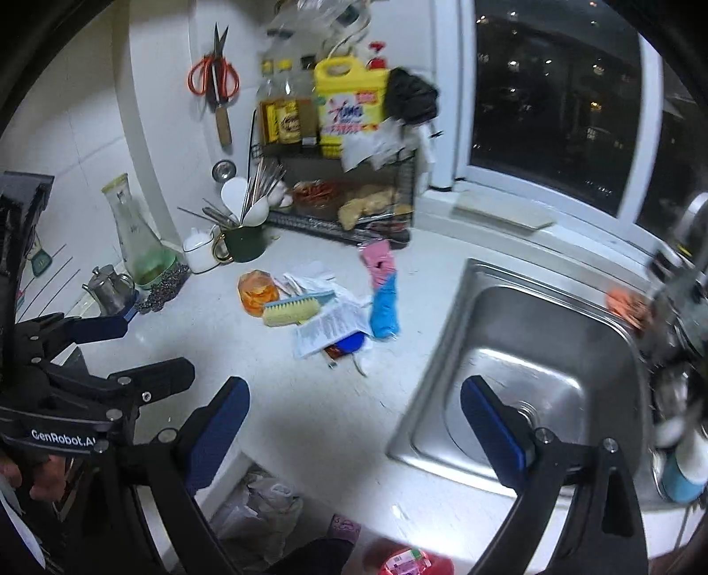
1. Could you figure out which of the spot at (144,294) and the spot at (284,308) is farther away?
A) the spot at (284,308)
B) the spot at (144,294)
B) the spot at (144,294)
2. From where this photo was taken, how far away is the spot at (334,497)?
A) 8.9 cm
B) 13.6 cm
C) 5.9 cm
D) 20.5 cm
D) 20.5 cm
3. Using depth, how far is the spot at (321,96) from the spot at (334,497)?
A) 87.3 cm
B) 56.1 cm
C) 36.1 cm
B) 56.1 cm
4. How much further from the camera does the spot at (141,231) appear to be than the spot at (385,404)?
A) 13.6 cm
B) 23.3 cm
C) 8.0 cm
A) 13.6 cm
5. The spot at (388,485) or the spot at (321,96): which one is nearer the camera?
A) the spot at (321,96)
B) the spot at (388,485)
B) the spot at (388,485)
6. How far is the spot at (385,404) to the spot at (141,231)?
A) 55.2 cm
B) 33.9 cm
A) 55.2 cm
